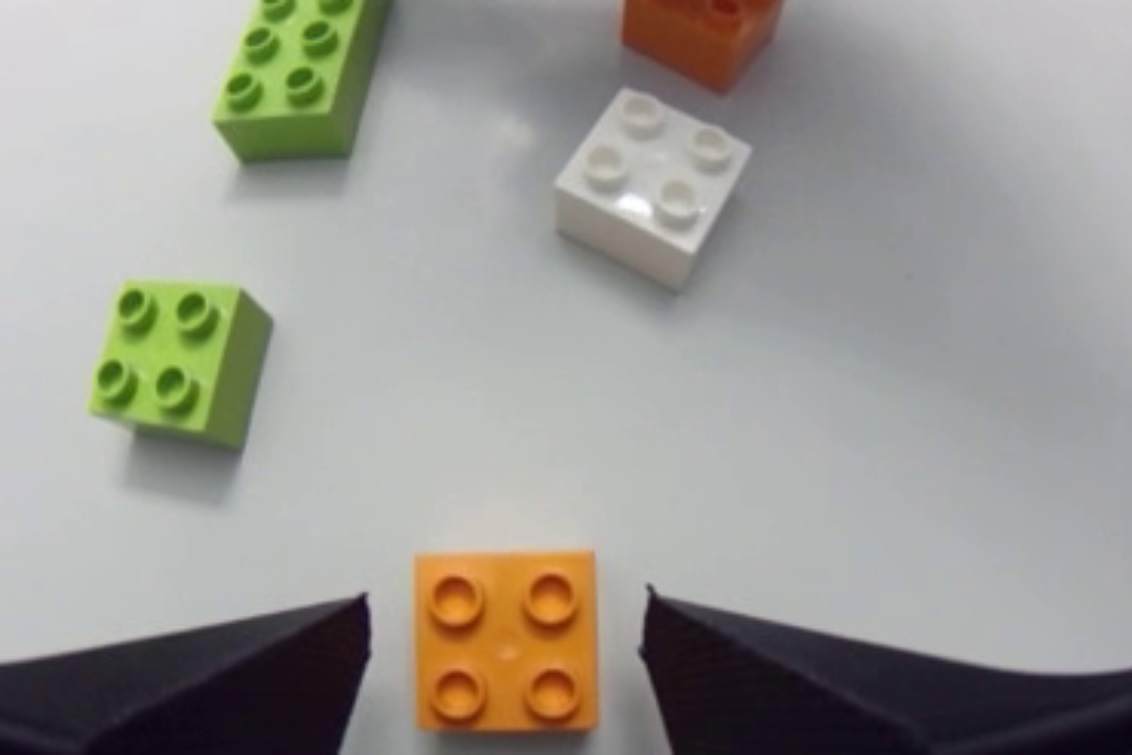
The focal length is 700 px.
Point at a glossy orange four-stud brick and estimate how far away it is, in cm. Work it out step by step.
Pixel: (504, 642)
Endpoints: (415, 641), (596, 641)
Apparent span = 596 - 415 = 181 px
Physical span ~ 3.1 cm
Distance from the camera = focal length * physical span / apparent span = 700 * 3.1 / 181 = 12.0 cm
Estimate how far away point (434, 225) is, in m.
0.154
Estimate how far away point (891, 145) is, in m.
0.151
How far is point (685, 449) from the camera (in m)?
0.138
